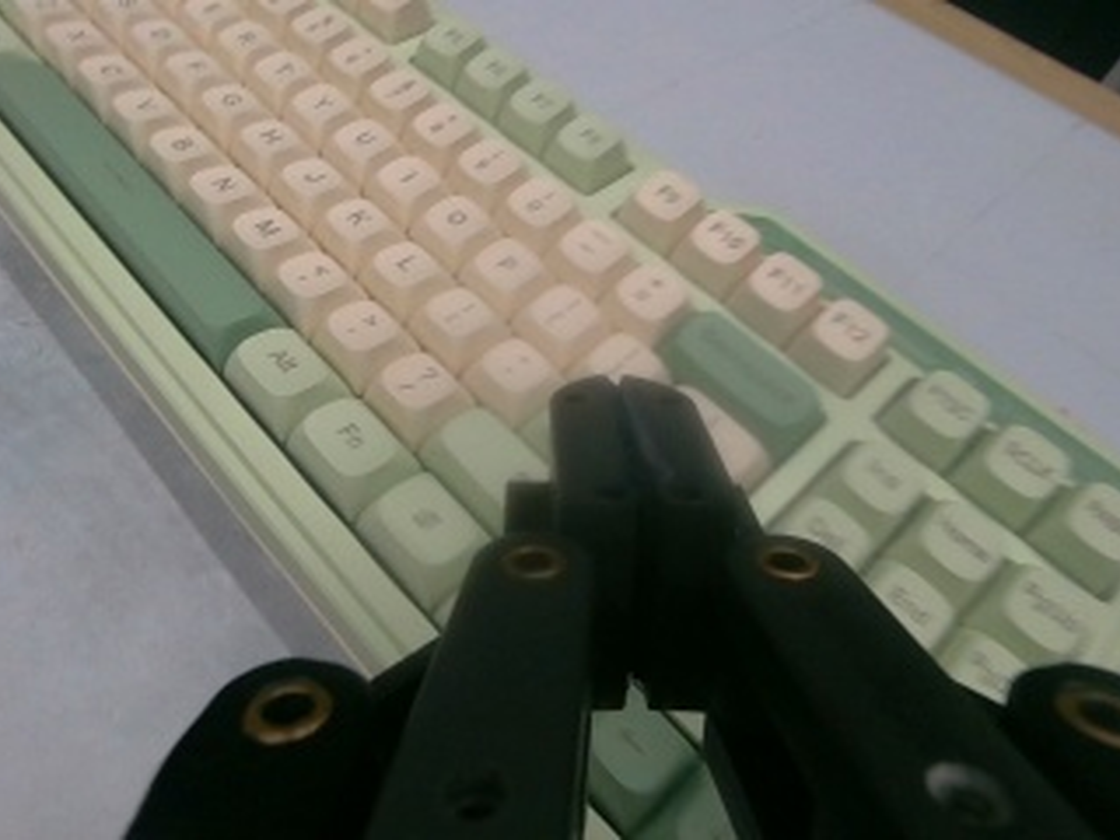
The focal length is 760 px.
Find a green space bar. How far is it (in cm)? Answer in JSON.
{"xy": [215, 306], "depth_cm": 16.2}
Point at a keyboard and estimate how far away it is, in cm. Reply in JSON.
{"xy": [358, 239], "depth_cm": 17.8}
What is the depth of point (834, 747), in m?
0.05
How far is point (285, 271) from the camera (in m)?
0.17
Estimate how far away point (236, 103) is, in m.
0.20
